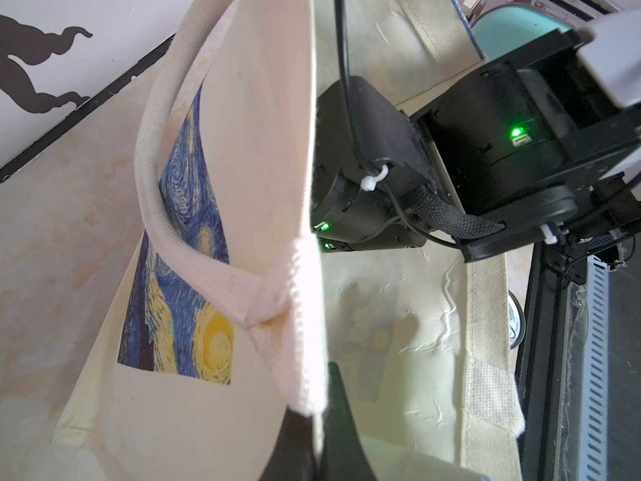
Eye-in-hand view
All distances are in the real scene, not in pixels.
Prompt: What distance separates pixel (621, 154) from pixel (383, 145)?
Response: 10.5 centimetres

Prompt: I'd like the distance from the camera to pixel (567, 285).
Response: 44.2 centimetres

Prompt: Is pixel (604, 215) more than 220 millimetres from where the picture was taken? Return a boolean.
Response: True

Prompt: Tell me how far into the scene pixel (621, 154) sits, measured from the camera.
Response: 12.0 centimetres

